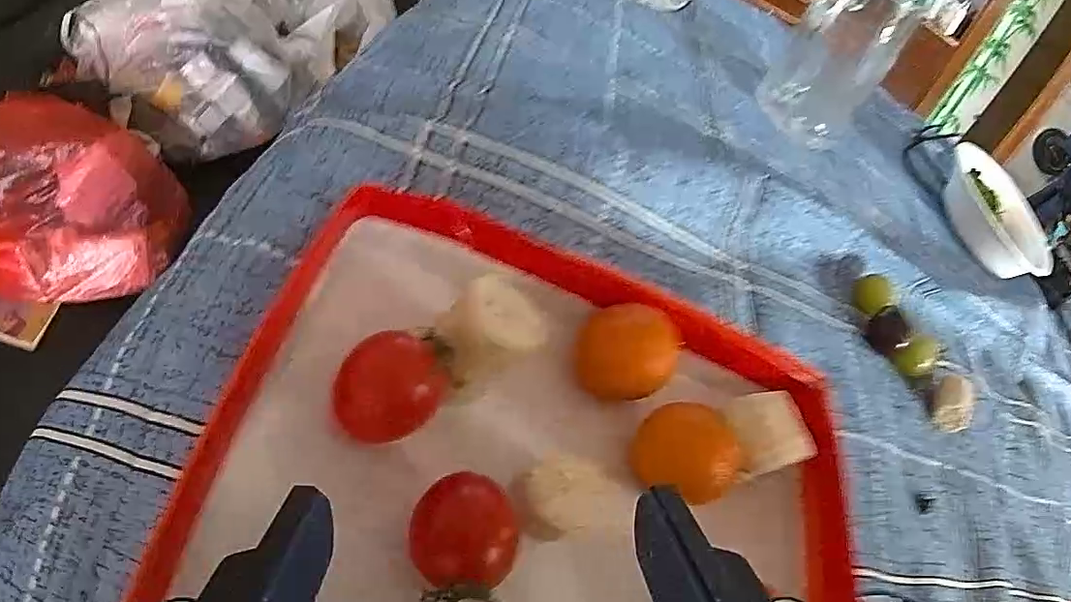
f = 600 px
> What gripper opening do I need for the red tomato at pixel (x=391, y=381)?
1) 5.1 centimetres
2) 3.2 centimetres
2)
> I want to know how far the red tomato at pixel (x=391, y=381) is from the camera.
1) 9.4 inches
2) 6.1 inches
2)
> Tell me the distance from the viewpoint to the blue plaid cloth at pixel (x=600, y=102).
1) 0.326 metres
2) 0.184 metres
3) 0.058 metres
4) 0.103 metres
1)
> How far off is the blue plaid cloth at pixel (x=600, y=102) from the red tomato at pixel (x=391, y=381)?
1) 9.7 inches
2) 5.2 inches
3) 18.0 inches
1)
